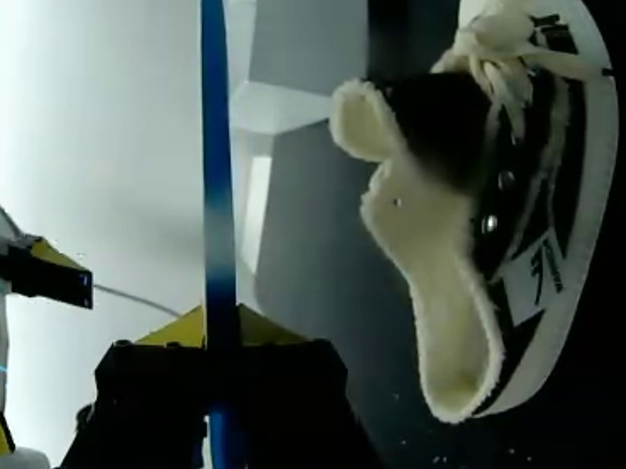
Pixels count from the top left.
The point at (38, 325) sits 1.36 m from the camera.
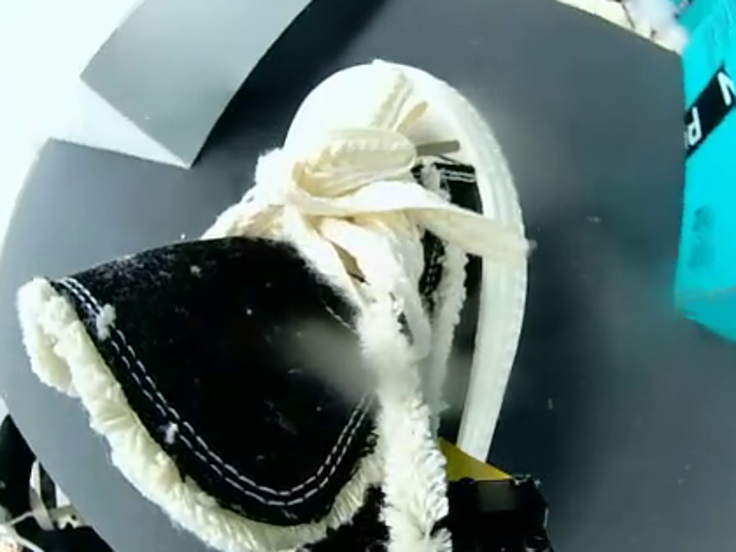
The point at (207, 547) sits 0.21 m from the camera.
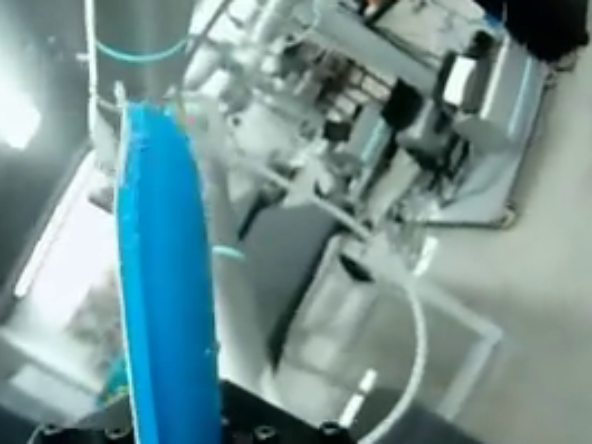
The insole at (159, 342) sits 0.07 m from the camera.
